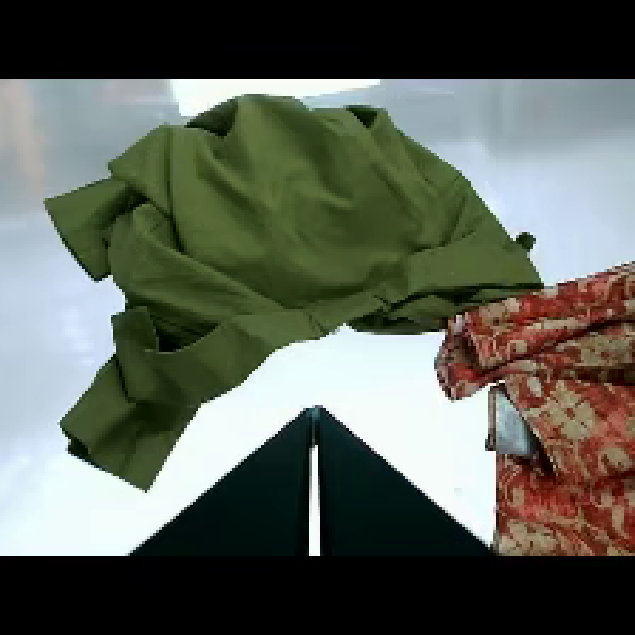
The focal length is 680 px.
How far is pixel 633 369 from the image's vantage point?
645 mm

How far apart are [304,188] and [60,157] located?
0.299 meters

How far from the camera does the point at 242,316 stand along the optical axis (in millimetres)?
588

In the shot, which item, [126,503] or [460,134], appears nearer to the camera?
[126,503]

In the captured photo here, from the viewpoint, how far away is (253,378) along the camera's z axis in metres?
0.632

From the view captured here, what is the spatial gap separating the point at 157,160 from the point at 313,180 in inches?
5.80

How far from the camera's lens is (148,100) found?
0.793m

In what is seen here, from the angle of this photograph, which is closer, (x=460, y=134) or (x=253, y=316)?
(x=253, y=316)

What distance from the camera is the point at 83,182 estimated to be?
0.734m

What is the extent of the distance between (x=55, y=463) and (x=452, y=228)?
453 millimetres

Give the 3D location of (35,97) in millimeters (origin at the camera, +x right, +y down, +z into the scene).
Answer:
(-303, -269, 791)

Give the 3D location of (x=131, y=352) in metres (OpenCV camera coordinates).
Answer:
(-0.138, 0.021, 0.572)

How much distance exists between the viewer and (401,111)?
0.792 m

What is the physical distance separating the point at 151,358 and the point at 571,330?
0.396 m

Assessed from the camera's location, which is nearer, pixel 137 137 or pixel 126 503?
pixel 126 503

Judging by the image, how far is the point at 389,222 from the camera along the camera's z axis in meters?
0.668

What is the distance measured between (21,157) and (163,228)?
24.9cm

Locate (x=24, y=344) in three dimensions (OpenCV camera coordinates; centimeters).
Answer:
(-25.6, 1.5, 64.0)

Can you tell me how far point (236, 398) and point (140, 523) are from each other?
136 mm

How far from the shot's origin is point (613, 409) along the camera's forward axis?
2.062 ft

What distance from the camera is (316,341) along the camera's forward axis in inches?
25.54
